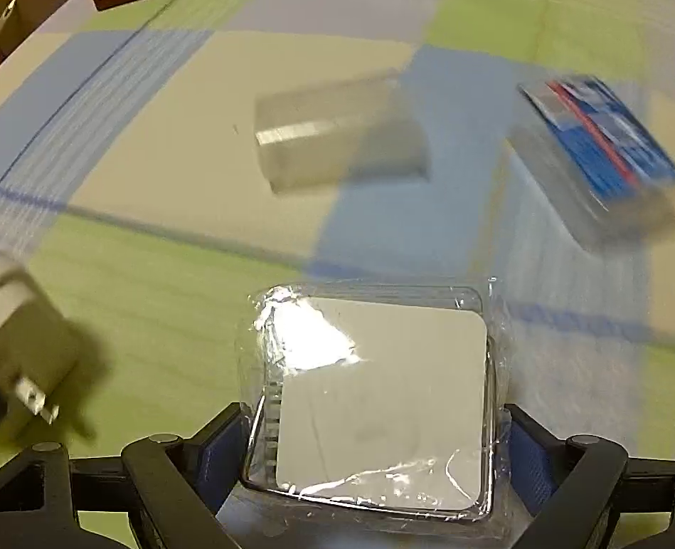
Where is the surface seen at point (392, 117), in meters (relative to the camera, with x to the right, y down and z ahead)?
(0.027, -0.080, 0.263)

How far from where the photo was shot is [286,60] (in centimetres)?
31.4

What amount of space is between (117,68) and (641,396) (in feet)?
1.219

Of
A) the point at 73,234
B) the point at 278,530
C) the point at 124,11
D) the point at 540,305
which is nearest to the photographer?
the point at 278,530

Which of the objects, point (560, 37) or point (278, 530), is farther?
point (560, 37)

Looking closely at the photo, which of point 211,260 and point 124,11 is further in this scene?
point 124,11

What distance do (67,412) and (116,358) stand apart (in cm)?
3.2

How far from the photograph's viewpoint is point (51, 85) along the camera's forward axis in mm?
340

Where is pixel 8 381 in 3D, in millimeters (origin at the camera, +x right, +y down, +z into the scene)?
(-122, 38, 167)

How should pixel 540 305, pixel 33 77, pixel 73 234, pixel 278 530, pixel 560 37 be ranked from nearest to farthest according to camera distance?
pixel 278 530, pixel 540 305, pixel 73 234, pixel 560 37, pixel 33 77

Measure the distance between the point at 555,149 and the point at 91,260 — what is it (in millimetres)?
221

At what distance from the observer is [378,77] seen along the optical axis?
29.3 cm

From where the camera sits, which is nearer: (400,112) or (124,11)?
(400,112)

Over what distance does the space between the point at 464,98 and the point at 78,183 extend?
22.0cm

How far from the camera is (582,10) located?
0.328 meters

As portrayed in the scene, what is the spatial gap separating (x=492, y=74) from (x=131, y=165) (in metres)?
0.212

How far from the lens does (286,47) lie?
0.322 m

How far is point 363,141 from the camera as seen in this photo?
258 mm

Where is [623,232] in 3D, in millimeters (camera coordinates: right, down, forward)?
(129, -20, 216)

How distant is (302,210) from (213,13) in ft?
0.729

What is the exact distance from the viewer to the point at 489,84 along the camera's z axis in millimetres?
282

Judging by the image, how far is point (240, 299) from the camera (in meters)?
0.219

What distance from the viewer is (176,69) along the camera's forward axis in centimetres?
32.3
